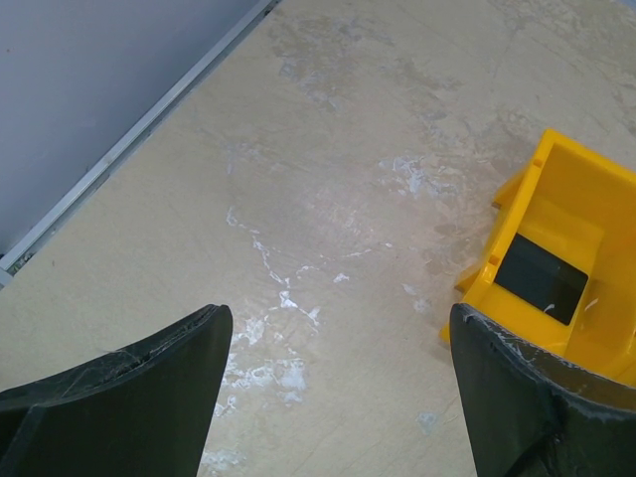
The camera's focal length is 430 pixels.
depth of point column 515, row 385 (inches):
3.3
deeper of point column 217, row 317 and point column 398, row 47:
point column 398, row 47
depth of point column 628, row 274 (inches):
12.0
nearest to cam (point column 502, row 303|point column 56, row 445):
point column 56, row 445
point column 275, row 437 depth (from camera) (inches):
12.8
